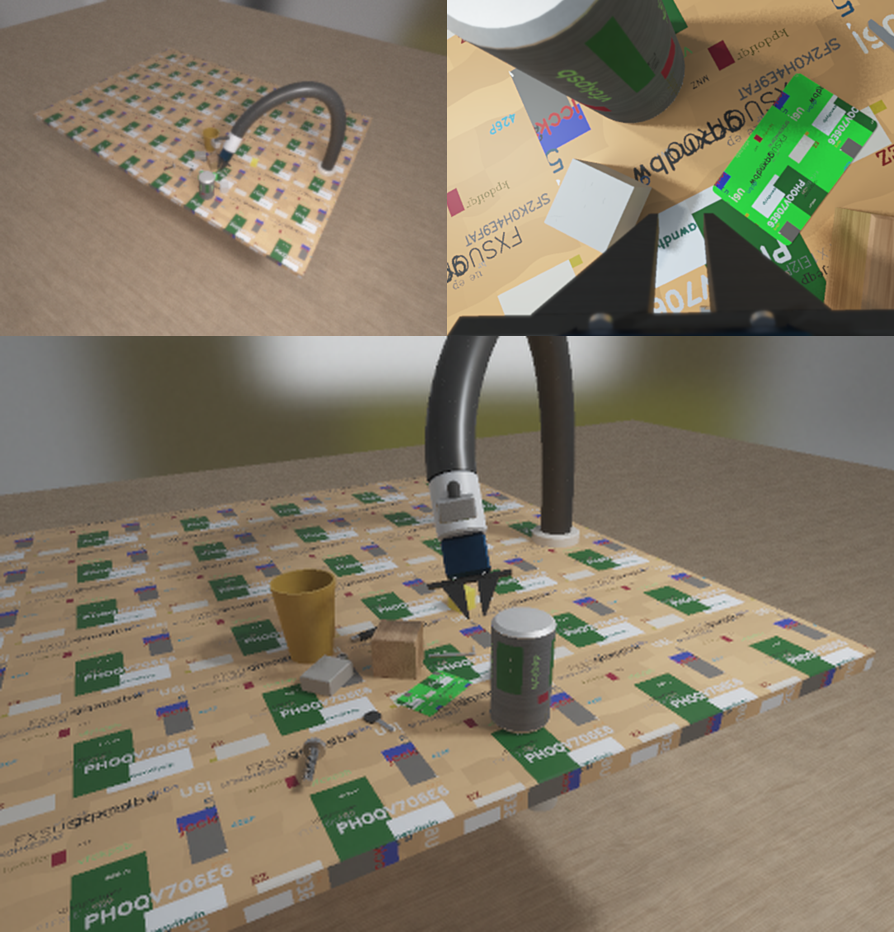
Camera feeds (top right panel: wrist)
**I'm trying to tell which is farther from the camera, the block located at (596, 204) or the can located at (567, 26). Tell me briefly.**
Looks like the block.

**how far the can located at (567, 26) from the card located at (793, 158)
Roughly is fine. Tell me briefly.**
approx 143 mm

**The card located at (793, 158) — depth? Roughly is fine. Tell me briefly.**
Depth: 193 mm.

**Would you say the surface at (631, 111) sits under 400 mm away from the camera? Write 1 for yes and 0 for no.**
1

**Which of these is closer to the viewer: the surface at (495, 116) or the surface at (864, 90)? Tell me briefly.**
The surface at (864, 90) is closest.

